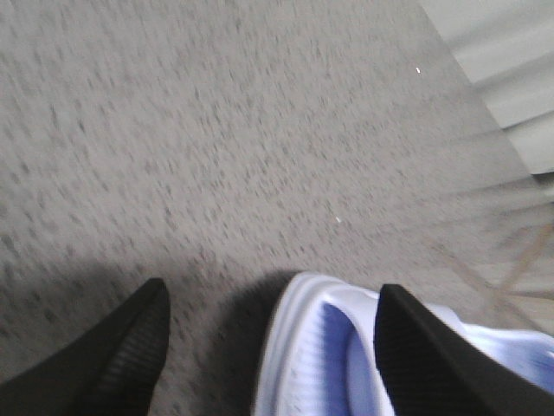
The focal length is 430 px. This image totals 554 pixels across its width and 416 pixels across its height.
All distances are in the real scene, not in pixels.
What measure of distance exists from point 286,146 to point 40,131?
13.0 centimetres

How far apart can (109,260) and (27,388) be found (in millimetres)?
88

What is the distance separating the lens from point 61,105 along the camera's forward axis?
0.487 ft

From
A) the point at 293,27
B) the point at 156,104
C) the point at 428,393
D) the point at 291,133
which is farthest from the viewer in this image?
the point at 293,27

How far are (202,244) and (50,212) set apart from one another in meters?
0.062

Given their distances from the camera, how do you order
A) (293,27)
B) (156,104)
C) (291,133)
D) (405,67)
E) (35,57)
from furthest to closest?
1. (405,67)
2. (293,27)
3. (291,133)
4. (156,104)
5. (35,57)

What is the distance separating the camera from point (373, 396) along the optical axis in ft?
0.604

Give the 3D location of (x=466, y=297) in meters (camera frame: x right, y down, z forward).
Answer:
(0.174, 0.099, 0.398)

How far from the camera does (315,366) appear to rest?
0.593 feet

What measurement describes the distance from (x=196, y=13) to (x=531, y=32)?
18.33 inches

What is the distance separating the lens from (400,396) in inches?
3.85

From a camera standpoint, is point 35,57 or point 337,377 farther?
point 337,377

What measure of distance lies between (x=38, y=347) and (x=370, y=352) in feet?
0.409

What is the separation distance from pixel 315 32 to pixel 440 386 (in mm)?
259

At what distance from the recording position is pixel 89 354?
0.247ft

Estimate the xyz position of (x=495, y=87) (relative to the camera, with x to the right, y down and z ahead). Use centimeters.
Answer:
(30.8, -14.6, 60.9)

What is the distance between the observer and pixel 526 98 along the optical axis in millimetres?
619

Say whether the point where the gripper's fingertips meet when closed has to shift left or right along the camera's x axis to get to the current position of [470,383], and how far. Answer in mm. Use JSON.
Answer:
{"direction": "right", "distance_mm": 32}

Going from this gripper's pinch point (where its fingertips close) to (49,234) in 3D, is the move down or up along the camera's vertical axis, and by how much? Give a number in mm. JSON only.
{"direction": "up", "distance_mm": 19}

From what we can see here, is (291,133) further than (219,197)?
Yes

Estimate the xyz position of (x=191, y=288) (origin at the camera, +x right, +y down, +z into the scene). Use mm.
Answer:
(-35, 39, 172)

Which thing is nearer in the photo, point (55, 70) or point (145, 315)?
point (145, 315)

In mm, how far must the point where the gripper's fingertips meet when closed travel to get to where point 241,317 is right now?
77

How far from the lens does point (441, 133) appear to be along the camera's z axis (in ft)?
1.483

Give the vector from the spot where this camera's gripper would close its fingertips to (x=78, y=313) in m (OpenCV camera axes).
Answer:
(-0.063, 0.006, 0.022)

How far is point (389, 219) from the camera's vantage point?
12.56 inches

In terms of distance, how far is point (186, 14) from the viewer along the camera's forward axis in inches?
8.00
